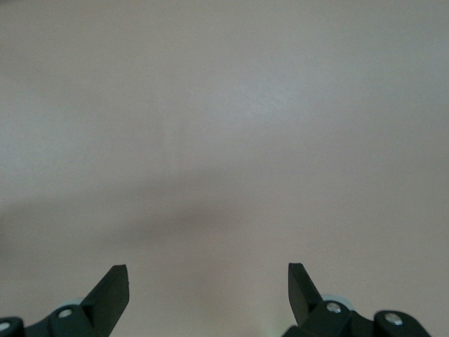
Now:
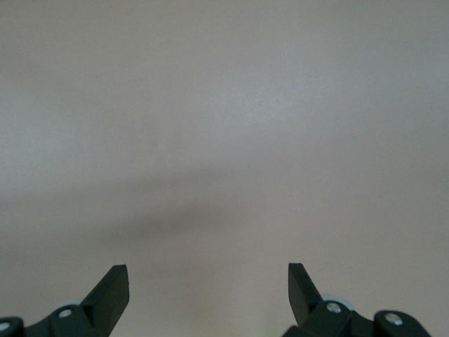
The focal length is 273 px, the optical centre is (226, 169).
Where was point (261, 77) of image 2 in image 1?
[262, 68]
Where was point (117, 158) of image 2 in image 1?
[124, 154]
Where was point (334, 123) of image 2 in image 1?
[336, 110]
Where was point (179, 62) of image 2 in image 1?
[182, 56]
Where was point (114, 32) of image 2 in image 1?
[116, 30]
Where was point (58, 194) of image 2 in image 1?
[68, 192]
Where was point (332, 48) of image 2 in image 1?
[332, 36]
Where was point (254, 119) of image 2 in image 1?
[257, 110]
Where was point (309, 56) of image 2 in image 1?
[310, 45]
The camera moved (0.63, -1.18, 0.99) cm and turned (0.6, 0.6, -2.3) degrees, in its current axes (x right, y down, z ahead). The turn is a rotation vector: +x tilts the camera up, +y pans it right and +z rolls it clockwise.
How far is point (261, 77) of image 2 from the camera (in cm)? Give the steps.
Same point in image 1: (262, 68)
Lens distortion: small
With the camera's turn undone = (262, 68) rotated by (-0.6, -0.6, 2.3) degrees = (263, 73)
Parallax in y = 73 − 77 = -4 px, too small to triangulate
Estimated depth ≈ 58.1 cm
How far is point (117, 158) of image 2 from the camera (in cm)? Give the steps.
Same point in image 1: (124, 154)
Lens distortion: small
With the camera's turn undone = (124, 154) rotated by (-0.6, -0.6, 2.3) degrees = (121, 153)
Parallax in y = 153 − 158 = -5 px, too small to triangulate
Estimated depth ≈ 60.8 cm
